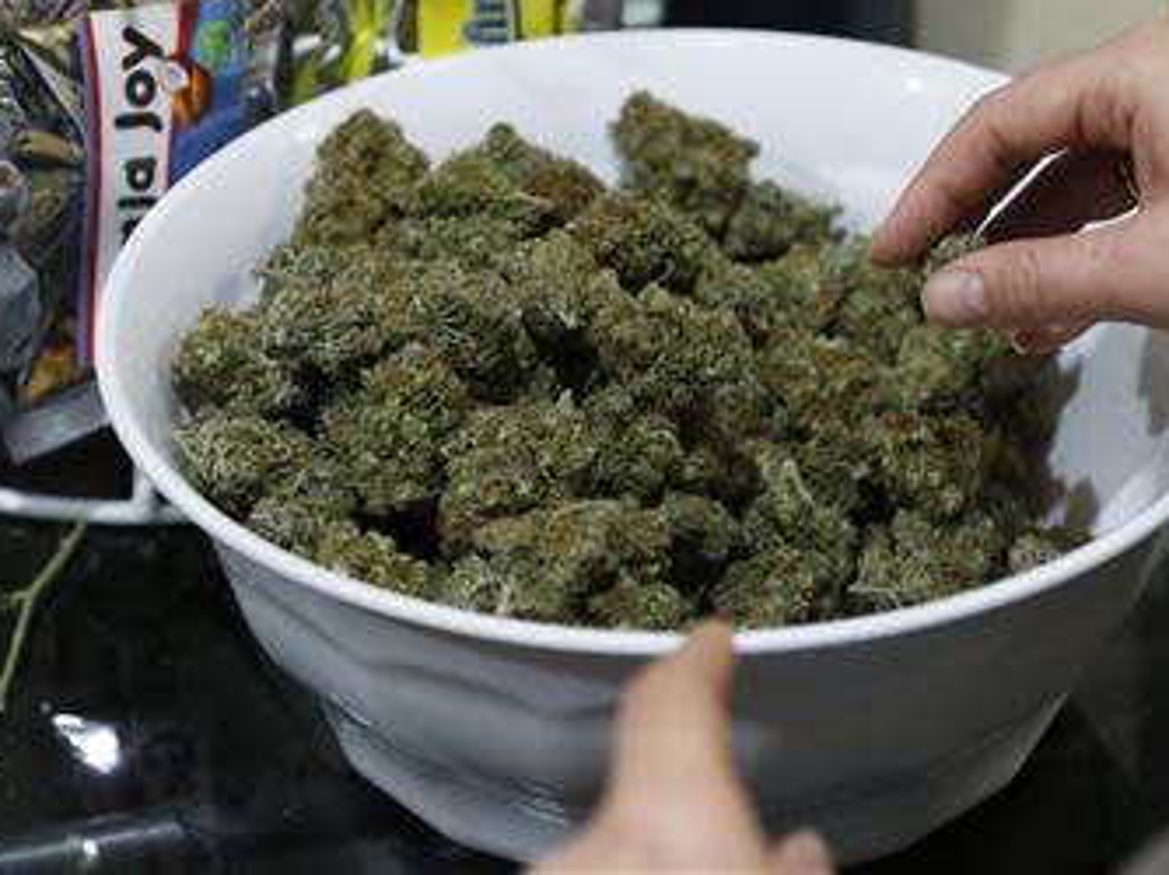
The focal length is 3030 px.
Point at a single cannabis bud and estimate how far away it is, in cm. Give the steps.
Pixel: (558, 558)
Edges: (439, 589), (666, 533)
Size in pixels = √((666 - 439)² + (589 - 533)²) = 234 px
Physical size ≈ 5.2 cm
Depth = focal length · physical size / size in pixels = 3030 · 5.2 / 234 = 67.3 cm
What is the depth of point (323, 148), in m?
0.78
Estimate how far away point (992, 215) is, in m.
0.78
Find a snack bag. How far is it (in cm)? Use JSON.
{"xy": [106, 78], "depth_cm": 80.4}
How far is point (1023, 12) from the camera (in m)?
0.93
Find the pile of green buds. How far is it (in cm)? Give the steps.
Pixel: (610, 390)
Edges: (190, 334), (1044, 460)
Size in pixels = √((1044 - 190)² + (460 - 334)²) = 863 px
Physical size ≈ 20.7 cm
Depth = focal length · physical size / size in pixels = 3030 · 20.7 / 863 = 72.7 cm
